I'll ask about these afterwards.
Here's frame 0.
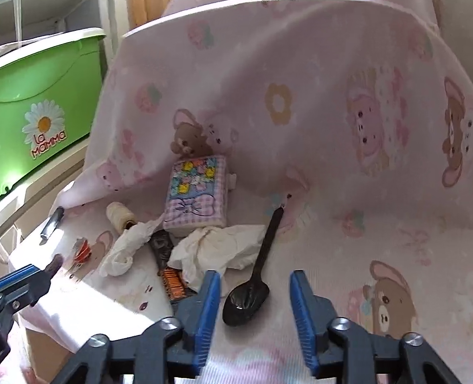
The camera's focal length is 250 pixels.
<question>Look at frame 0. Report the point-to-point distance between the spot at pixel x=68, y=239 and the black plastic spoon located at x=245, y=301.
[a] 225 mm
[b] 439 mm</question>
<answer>[a]</answer>
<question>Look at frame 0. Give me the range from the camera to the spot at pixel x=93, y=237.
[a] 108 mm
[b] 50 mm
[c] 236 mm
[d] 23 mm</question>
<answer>[c]</answer>
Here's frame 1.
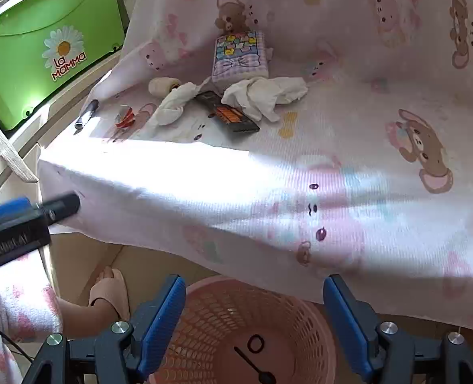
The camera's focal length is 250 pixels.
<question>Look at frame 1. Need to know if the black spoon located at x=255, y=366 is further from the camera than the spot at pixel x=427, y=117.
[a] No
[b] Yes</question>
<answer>[b]</answer>
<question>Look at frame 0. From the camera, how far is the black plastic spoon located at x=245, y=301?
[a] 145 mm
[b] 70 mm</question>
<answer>[a]</answer>
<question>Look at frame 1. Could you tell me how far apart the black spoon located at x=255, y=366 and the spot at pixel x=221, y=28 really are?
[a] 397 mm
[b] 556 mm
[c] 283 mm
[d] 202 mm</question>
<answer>[b]</answer>
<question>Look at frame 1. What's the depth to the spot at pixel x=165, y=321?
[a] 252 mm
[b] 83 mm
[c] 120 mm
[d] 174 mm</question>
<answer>[b]</answer>
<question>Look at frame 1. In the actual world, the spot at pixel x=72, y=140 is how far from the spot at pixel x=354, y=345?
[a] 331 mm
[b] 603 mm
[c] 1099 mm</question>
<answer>[a]</answer>
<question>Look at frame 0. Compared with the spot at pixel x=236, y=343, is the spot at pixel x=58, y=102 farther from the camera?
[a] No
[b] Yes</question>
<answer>[b]</answer>
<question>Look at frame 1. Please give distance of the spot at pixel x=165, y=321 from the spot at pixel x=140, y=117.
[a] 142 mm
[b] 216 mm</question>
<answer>[b]</answer>
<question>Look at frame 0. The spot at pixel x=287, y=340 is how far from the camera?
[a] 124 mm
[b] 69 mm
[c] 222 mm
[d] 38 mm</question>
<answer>[a]</answer>
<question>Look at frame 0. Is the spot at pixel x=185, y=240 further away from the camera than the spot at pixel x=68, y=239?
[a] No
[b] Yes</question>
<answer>[a]</answer>
